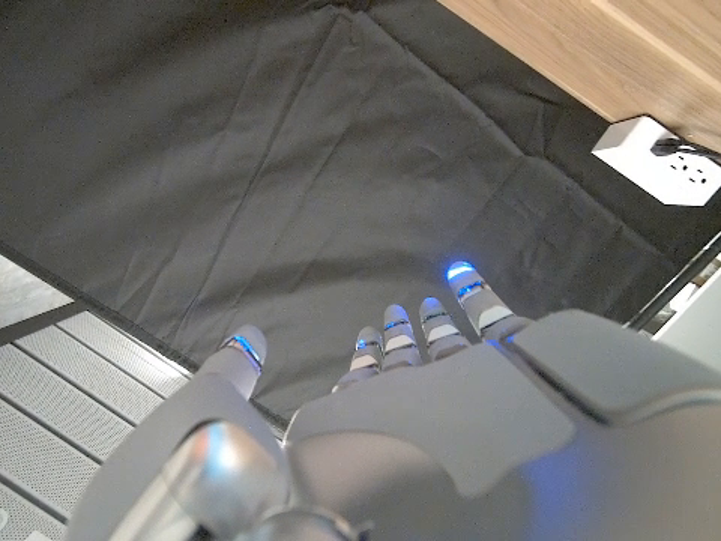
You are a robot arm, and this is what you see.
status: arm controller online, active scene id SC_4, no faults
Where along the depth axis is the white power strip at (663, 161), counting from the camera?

~503 millimetres.

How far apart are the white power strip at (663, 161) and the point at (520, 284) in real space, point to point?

~271 millimetres.

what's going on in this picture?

a grey robot hand with glowing blue lights on its fingers is held over a wrinkled black cloth, with some wood and a white power outlet box nearby.

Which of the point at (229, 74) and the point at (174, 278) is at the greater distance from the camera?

The point at (174, 278).

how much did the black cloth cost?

can't tell from a photo

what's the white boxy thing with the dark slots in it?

it looks like a power strip or outlet box.

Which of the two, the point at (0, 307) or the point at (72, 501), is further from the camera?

The point at (0, 307).

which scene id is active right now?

it's SC_4

